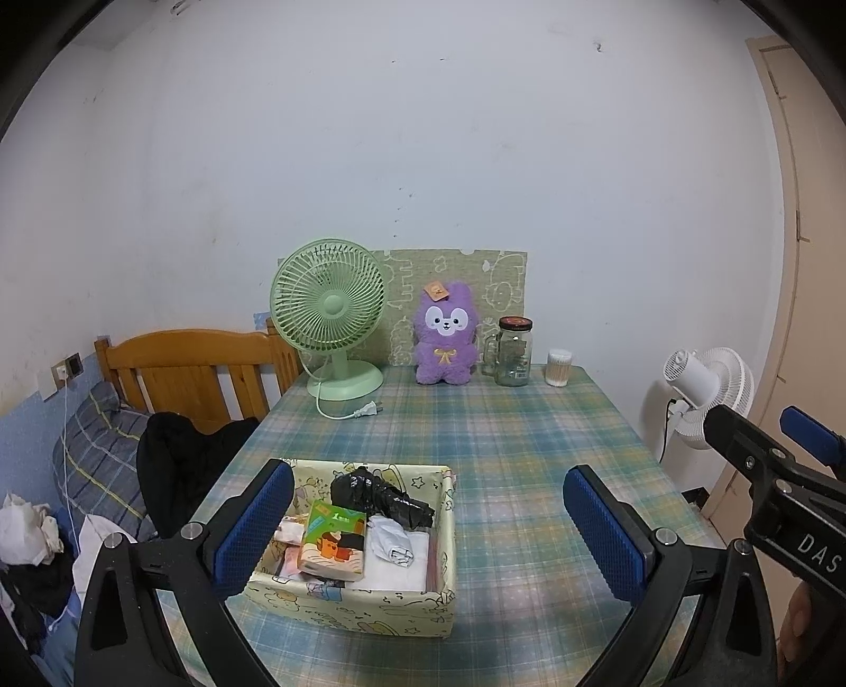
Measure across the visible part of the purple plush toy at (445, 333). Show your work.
Physical size: about 12.6 cm
Opposite edges: (415, 333), (474, 333)
Apparent size = 474 - 415 = 59 px
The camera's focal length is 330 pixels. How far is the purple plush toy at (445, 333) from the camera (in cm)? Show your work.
Depth = focal length * physical size / apparent size = 330 * 12.6 / 59 = 70.5 cm
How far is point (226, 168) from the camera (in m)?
0.591
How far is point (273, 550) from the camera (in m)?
0.273
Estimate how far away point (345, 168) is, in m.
0.612
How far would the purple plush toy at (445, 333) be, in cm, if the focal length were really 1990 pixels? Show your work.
Depth = focal length * physical size / apparent size = 1990 * 12.6 / 59 = 425.0 cm
